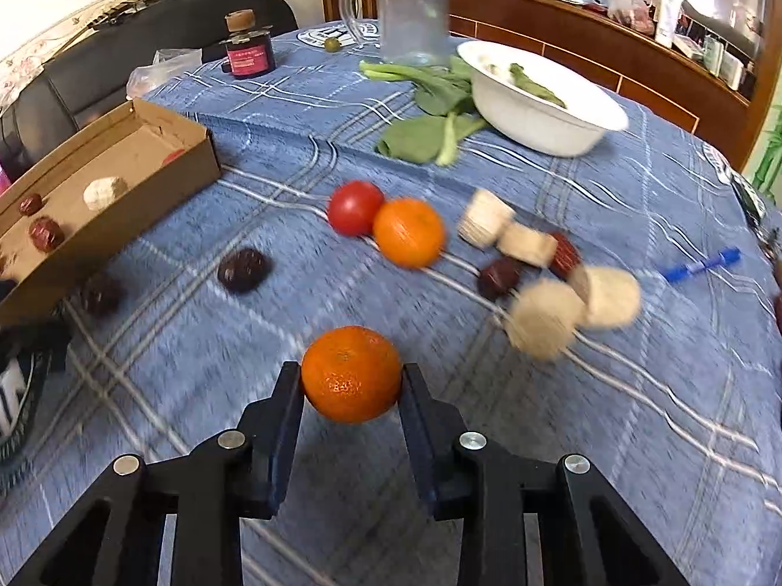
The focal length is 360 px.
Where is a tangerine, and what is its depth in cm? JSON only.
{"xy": [350, 373], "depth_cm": 10.3}
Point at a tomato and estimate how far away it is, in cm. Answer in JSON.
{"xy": [354, 207], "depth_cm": 18.1}
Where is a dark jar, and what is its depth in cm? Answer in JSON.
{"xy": [248, 51], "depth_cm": 35.7}
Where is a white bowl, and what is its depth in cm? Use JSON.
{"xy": [543, 126], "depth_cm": 21.0}
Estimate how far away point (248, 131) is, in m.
0.268
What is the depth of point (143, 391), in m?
0.147
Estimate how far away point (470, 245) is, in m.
0.188
